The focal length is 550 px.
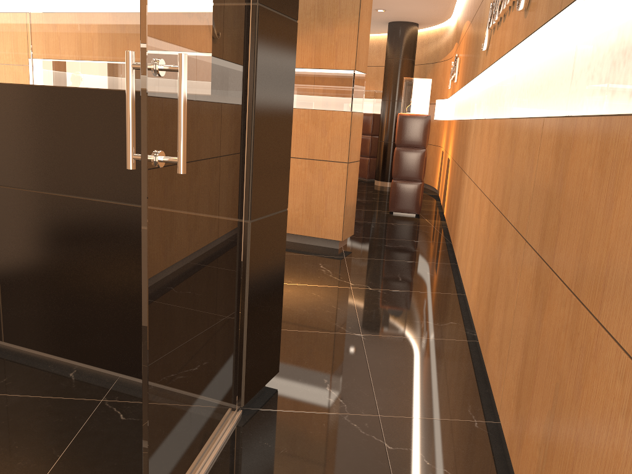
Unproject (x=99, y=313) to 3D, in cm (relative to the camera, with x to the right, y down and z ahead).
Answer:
(-109, 38, 275)

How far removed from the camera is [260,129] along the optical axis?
2.32 metres

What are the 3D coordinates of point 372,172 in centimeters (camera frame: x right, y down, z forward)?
(128, -147, 1245)

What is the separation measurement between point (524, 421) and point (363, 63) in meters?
4.38

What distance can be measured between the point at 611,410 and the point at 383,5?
9.33m

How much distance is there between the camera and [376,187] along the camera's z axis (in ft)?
37.1

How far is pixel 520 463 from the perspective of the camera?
202 centimetres

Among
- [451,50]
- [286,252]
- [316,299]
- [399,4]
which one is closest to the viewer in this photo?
[316,299]

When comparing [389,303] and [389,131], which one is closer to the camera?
[389,303]

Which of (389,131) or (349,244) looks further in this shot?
(389,131)

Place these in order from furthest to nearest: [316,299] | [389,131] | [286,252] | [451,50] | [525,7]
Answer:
[389,131] > [451,50] > [286,252] > [316,299] > [525,7]

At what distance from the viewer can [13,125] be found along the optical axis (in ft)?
8.96

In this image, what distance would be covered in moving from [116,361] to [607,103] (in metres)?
2.43

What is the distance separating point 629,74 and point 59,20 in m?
2.35

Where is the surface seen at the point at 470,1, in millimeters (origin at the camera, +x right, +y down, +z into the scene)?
(1994, -3038, 7061)

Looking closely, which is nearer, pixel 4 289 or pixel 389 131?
pixel 4 289

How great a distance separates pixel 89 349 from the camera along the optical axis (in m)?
2.82

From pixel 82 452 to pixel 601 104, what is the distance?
226 centimetres

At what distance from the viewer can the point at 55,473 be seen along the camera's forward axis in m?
2.09

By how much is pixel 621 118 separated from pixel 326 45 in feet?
14.7

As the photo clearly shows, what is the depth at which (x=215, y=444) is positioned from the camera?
7.49ft

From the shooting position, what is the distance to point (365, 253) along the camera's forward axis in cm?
579

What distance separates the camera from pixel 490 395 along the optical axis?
9.56 ft
